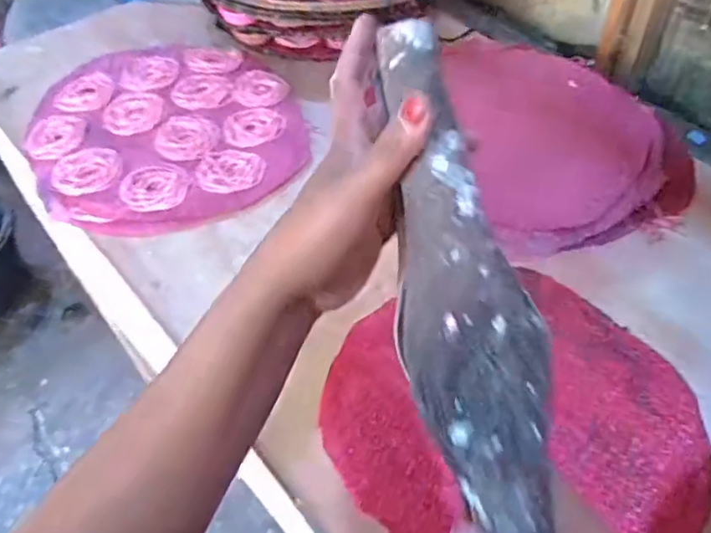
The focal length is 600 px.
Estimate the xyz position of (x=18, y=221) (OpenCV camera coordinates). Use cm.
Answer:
(-91.1, -13.0, 172.8)

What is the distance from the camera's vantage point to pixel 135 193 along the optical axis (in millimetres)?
736

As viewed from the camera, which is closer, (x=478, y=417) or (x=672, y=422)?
(x=478, y=417)

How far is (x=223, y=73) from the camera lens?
86.8 centimetres

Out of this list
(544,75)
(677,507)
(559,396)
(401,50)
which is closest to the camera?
(401,50)

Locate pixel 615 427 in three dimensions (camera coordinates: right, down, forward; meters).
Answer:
(0.243, 0.148, 0.553)

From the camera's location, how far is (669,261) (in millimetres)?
664

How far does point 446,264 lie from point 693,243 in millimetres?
545

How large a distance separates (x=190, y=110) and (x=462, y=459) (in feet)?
2.251

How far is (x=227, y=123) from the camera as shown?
809mm

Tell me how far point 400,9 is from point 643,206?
463 millimetres

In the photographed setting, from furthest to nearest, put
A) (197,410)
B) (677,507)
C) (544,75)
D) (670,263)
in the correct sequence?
(544,75) > (670,263) > (677,507) > (197,410)

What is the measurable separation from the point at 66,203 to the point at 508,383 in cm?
64.0

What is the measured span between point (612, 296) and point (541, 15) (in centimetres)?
61.5

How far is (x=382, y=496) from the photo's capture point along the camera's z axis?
527 mm

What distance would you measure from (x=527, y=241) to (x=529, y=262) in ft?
0.089

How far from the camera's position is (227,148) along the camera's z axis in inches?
30.82

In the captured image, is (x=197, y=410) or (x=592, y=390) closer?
(x=197, y=410)

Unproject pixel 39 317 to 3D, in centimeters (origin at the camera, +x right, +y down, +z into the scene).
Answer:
(-91.0, 14.0, 186.2)

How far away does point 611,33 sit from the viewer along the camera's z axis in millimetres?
855

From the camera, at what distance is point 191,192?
733 mm

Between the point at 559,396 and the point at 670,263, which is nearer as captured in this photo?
the point at 559,396

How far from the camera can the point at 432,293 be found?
0.868 ft
